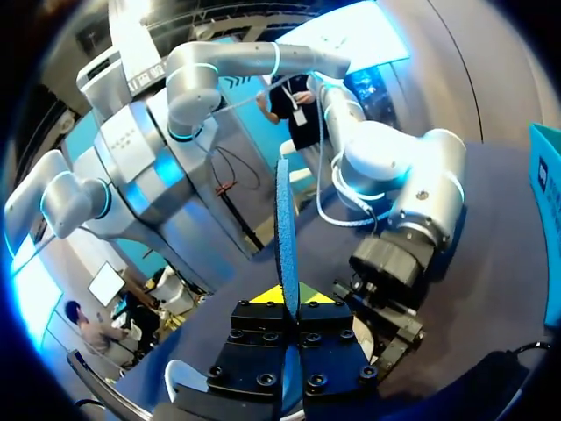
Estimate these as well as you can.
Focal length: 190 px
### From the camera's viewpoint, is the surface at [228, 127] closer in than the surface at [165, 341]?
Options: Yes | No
No

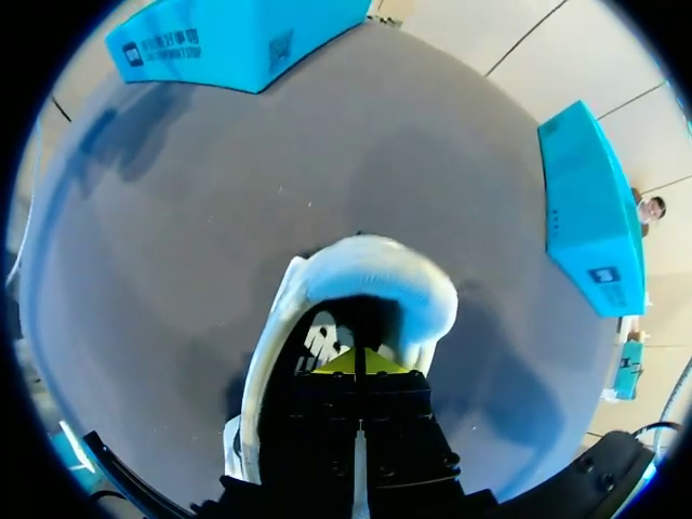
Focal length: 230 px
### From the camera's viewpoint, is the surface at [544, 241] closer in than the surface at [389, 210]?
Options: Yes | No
No

